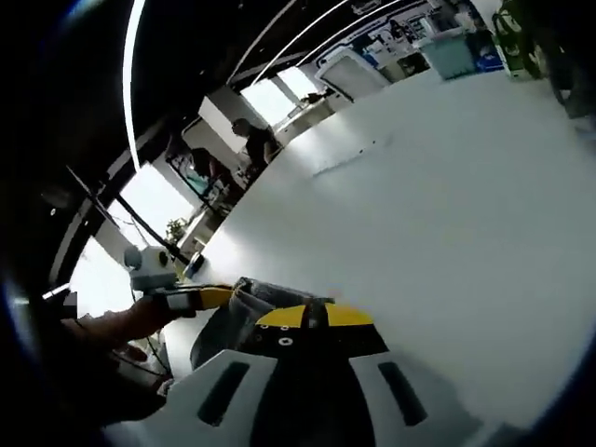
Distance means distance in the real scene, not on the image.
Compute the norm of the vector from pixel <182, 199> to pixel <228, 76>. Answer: 300.7 cm.
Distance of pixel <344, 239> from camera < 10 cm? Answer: No.
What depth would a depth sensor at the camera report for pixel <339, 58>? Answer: 74.3 cm.
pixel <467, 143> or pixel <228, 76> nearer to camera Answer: Pixel <467, 143>.
